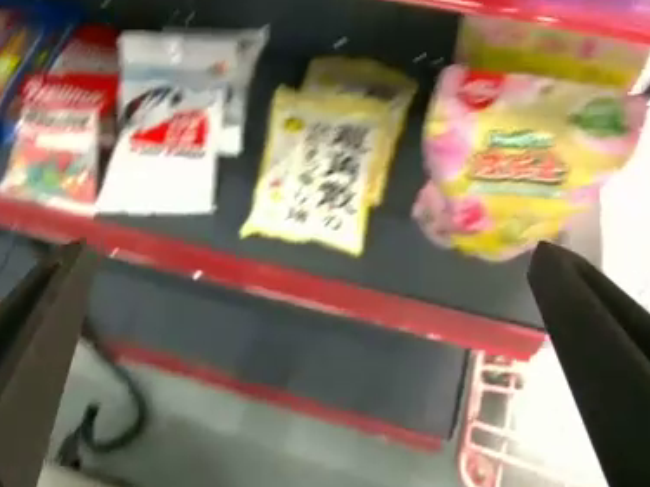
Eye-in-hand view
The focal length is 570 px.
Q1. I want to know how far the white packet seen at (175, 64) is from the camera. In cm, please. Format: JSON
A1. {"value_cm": 66}

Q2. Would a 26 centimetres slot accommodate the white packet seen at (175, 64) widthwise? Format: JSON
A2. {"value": true}

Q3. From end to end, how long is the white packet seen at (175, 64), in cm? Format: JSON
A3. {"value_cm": 21}

